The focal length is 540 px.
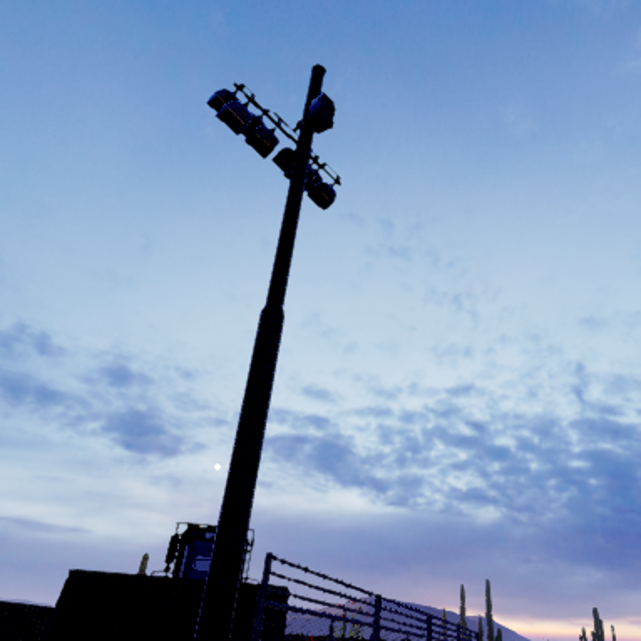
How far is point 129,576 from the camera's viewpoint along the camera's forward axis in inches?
379

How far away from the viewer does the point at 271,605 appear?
549 centimetres

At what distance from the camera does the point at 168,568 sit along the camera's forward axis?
1379cm

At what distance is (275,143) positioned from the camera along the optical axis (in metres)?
9.25

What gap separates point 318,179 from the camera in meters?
10.9

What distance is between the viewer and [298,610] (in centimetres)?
601

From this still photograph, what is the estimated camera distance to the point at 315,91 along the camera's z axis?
9925 mm
